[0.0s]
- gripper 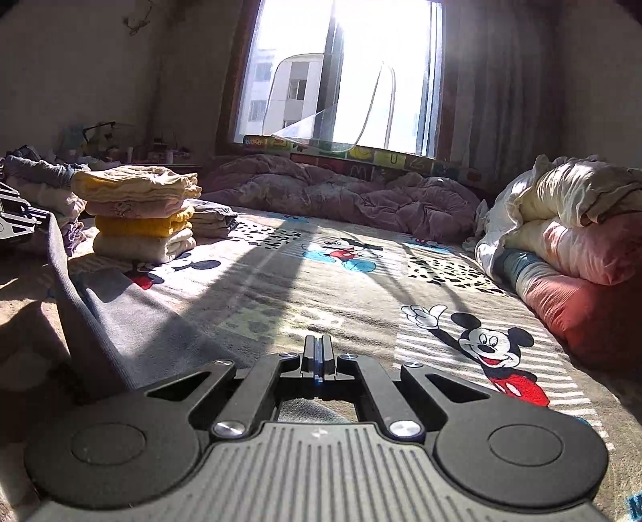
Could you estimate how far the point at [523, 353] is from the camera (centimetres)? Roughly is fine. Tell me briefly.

Maybe 38 cm.

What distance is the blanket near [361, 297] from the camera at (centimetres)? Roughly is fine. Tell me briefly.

53 cm.

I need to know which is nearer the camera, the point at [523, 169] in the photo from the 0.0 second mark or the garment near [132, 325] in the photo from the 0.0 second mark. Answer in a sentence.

The garment near [132, 325] in the photo from the 0.0 second mark is closer.

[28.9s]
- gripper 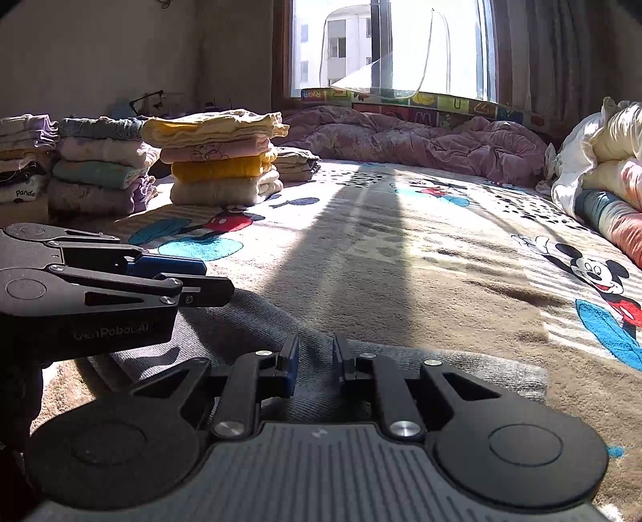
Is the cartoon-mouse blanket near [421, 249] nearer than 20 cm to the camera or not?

no

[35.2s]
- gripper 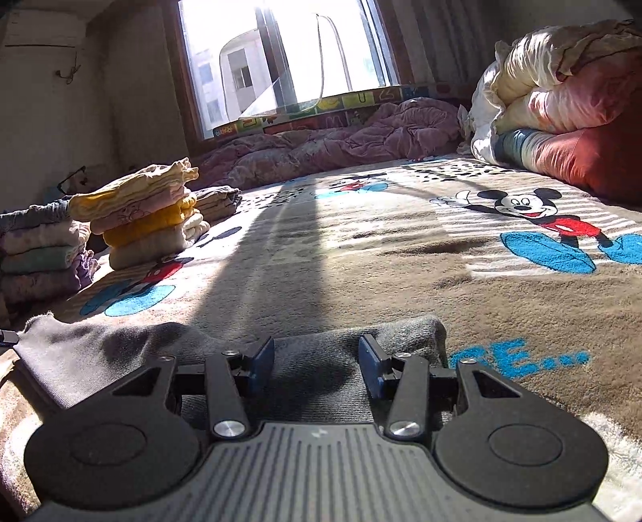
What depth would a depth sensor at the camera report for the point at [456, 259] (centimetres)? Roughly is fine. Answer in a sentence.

That's 27 cm.

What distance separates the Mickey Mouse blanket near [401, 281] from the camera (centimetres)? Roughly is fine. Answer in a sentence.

The camera is 26 cm from the Mickey Mouse blanket near [401, 281].

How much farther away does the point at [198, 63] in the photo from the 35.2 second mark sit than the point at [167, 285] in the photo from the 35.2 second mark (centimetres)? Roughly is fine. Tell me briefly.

About 125 cm further away.

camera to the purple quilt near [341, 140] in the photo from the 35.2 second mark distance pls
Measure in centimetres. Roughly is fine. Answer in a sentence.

The camera is 144 cm from the purple quilt near [341, 140] in the photo from the 35.2 second mark.

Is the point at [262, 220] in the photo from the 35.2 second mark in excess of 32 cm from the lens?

yes

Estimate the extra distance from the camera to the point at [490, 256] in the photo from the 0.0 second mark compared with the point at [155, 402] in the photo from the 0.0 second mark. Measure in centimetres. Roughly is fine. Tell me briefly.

About 77 cm further away.

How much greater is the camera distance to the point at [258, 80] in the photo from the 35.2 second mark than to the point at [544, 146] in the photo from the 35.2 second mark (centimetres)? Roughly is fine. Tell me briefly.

Roughly 116 cm farther from the camera.

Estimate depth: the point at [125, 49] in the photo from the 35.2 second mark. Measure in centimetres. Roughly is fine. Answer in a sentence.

The point at [125, 49] in the photo from the 35.2 second mark sits about 153 cm away.

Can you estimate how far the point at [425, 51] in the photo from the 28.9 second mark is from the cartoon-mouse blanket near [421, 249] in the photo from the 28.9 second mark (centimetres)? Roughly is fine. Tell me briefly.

Roughly 159 cm.

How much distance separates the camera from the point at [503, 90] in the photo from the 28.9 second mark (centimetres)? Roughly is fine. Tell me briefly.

Depth: 124 cm.

